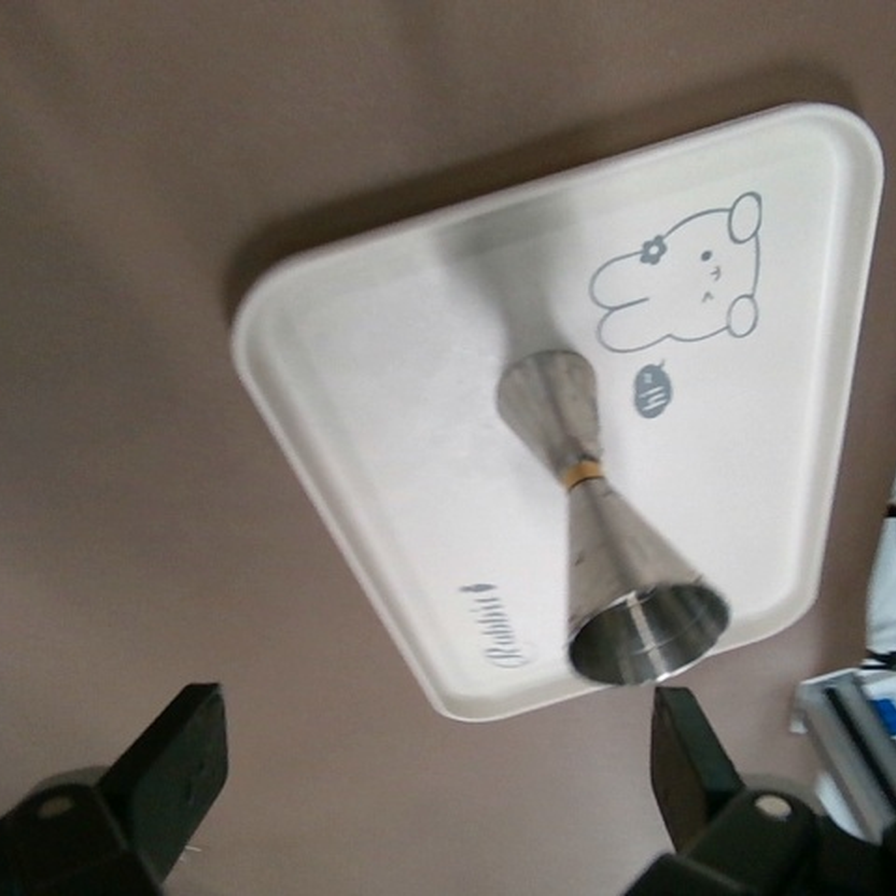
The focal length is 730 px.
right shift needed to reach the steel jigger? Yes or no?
yes
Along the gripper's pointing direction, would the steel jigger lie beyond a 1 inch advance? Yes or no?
yes
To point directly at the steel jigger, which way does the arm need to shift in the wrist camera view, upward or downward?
up
